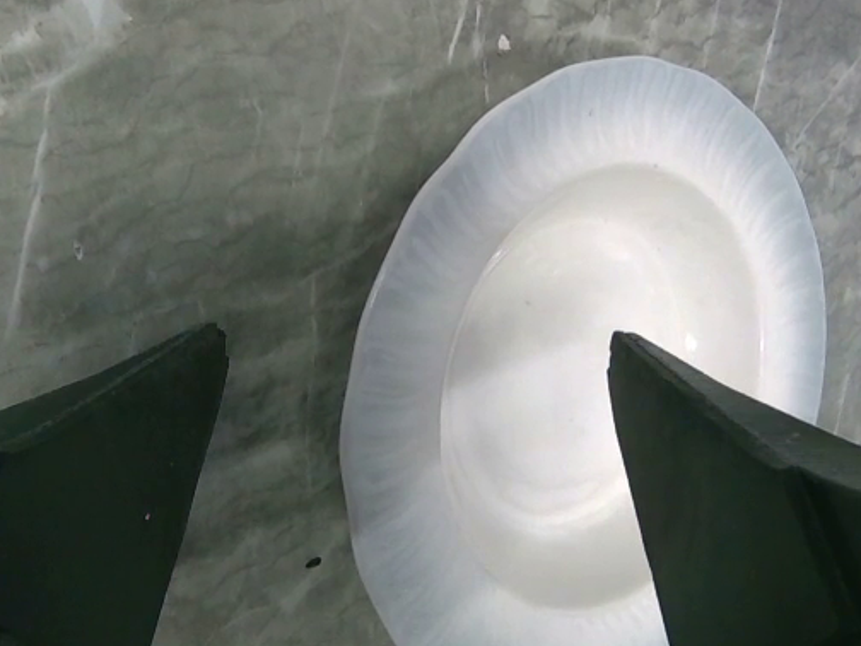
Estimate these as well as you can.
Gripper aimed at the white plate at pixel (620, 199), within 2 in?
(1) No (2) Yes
1
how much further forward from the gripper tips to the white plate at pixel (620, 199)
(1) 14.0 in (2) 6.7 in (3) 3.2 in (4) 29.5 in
3
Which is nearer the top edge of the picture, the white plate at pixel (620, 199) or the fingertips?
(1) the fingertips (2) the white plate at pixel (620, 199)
2
